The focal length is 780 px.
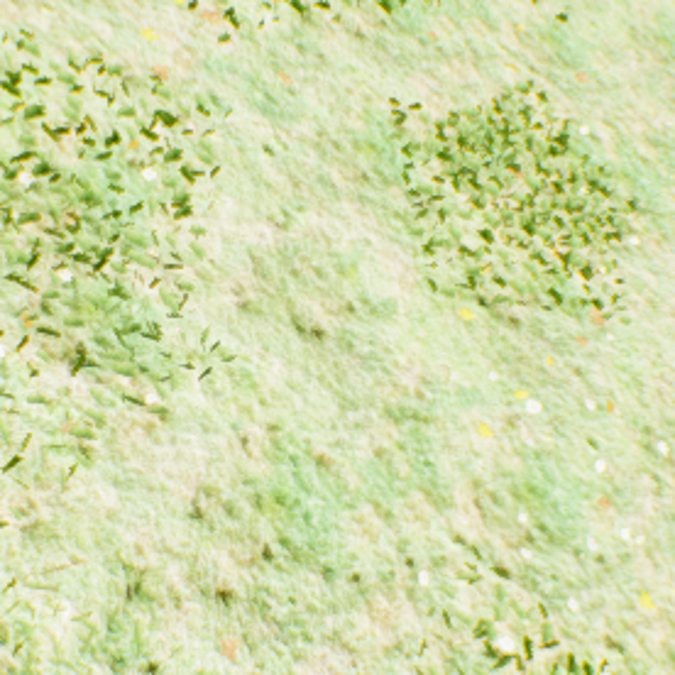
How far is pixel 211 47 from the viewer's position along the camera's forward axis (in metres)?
4.98

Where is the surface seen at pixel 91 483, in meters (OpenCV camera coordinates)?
(-1.12, 0.66, 3.41)

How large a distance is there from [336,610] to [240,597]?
473mm

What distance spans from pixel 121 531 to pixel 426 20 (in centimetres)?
451

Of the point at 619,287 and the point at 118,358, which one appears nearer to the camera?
the point at 118,358

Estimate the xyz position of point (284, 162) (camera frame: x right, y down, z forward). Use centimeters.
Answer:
(-35, -105, 480)

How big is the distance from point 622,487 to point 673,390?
0.94m

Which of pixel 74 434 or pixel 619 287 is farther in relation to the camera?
pixel 619 287

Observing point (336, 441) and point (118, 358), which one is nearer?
point (118, 358)

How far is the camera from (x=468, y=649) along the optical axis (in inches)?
151

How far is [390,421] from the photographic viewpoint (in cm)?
426

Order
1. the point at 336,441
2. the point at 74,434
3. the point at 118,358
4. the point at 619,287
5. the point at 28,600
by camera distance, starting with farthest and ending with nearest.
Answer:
1. the point at 619,287
2. the point at 336,441
3. the point at 118,358
4. the point at 74,434
5. the point at 28,600

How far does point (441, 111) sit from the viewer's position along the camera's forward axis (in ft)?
18.5

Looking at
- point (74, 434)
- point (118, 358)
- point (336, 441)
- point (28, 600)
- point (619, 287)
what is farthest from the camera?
point (619, 287)

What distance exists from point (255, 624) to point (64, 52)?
10.9 ft

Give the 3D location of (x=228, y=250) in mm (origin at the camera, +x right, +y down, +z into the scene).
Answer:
(-627, -471, 4317)

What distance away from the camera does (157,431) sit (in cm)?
365

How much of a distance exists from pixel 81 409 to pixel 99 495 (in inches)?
16.4

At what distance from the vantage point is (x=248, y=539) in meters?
3.61

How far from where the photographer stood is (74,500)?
11.0 feet

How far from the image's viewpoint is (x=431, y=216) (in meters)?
5.13

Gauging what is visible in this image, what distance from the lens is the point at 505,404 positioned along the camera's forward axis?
4667mm

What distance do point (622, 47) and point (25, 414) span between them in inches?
235
